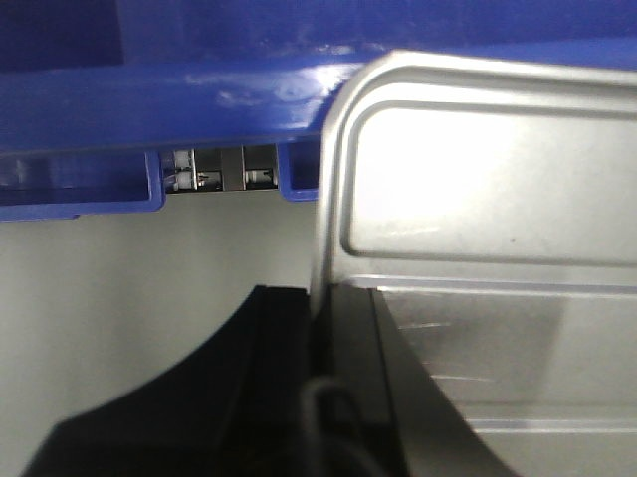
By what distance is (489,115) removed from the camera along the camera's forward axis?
11.6 centimetres

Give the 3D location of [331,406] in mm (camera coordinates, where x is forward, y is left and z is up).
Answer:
(73, -4, -28)

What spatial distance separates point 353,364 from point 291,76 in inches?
2.57

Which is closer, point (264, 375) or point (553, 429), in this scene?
point (264, 375)

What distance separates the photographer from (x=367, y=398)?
73 mm

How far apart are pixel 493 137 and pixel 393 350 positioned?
6.0 cm

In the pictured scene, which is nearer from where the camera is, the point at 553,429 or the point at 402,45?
the point at 553,429

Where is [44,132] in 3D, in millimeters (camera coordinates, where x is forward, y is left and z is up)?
(115, 61, 20)

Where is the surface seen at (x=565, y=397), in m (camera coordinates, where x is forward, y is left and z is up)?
(0.149, -0.078, -0.055)

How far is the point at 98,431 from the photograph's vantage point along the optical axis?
58mm

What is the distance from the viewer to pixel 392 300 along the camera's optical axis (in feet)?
0.426

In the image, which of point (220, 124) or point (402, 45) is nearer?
point (220, 124)

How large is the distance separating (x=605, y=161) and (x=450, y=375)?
0.234 feet

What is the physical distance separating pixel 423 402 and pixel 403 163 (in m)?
0.060

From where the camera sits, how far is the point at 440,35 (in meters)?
0.264

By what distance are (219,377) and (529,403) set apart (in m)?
0.114

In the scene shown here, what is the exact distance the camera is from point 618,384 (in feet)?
0.488

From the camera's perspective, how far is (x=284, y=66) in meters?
0.112

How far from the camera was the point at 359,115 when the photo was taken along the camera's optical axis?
4.37 inches

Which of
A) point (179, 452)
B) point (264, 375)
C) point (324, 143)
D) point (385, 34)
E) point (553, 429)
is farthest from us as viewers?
point (385, 34)

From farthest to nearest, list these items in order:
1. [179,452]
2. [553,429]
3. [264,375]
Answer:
[553,429]
[264,375]
[179,452]

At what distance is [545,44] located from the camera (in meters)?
0.110
